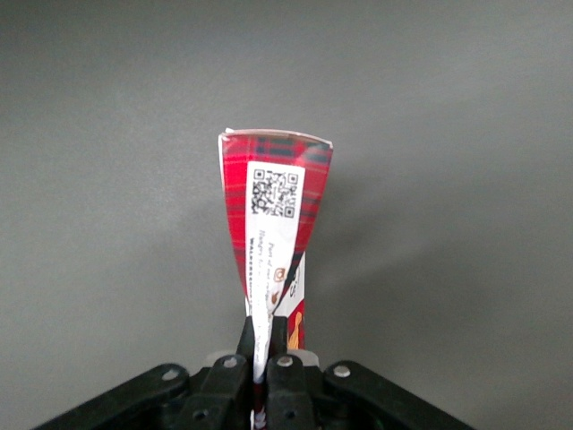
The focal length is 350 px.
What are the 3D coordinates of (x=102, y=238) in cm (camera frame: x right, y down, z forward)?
(-15.3, 1.6, 28.3)

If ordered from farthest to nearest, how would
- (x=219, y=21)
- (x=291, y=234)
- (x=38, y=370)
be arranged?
1. (x=38, y=370)
2. (x=219, y=21)
3. (x=291, y=234)

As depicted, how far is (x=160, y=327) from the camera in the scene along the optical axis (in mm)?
290

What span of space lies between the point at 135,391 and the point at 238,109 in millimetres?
223

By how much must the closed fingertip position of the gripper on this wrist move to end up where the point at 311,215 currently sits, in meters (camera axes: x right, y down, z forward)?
(0.020, -0.054, -0.038)

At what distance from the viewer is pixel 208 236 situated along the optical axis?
0.284 metres

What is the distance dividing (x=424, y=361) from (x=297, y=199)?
0.244 metres

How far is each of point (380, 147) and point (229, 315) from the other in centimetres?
18.6

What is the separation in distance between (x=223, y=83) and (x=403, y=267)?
8.21 inches

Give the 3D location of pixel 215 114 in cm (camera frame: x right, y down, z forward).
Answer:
(-5.9, -8.4, 27.6)

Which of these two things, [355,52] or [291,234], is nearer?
[291,234]

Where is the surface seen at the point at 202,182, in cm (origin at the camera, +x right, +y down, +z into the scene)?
(-7.0, -3.0, 28.0)

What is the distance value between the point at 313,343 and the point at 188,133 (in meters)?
0.201

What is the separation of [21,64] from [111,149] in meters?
0.093

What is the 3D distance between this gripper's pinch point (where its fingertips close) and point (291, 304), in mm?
40

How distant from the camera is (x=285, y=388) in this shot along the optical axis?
9.9cm

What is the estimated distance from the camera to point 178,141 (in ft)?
0.910

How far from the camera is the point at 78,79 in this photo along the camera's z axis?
272mm

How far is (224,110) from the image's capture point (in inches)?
10.86

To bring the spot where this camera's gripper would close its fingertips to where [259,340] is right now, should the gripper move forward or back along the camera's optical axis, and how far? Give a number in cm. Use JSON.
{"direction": "back", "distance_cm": 4.1}

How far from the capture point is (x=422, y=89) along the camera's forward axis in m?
0.277

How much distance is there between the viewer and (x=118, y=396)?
0.323ft

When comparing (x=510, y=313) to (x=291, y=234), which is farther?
(x=510, y=313)

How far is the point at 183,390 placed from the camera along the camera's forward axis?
0.106m

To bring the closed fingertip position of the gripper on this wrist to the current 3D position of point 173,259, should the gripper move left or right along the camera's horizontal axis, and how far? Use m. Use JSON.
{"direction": "left", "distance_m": 0.083}

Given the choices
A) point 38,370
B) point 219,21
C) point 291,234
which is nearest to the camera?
point 291,234
